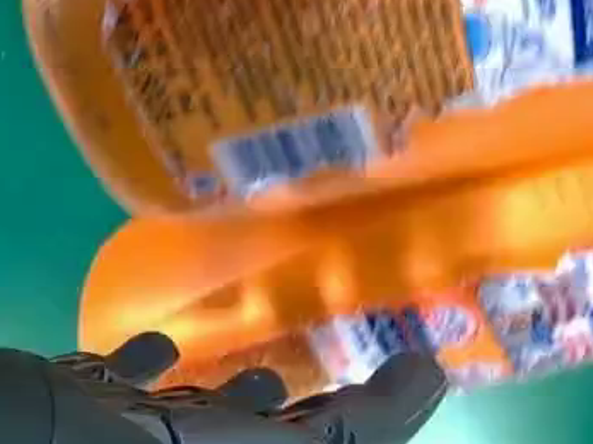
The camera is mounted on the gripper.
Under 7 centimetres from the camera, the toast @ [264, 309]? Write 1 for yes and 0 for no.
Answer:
Not found.
How far apart are the surface at [576, 123] and the bottles @ [400, 12] in real space, point to point (centimeters)?
Answer:
4.5
